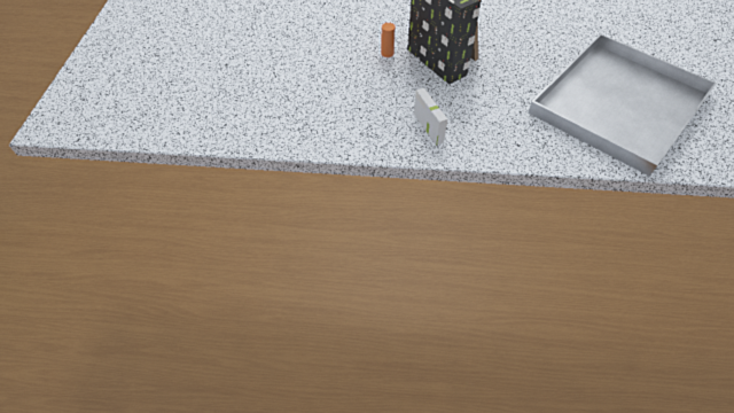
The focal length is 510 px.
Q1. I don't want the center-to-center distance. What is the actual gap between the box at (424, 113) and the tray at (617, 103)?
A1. 18 cm.

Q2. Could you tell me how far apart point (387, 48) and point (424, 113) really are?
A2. 21 cm.

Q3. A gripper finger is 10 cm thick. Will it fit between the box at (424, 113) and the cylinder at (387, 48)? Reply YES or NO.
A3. YES.

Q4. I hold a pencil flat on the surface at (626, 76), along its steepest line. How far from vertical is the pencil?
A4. 90 degrees.

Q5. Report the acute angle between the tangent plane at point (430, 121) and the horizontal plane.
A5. 89 degrees.

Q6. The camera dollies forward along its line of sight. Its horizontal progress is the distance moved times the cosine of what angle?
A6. 53 degrees.

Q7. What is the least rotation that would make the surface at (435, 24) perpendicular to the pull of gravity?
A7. 90 degrees.

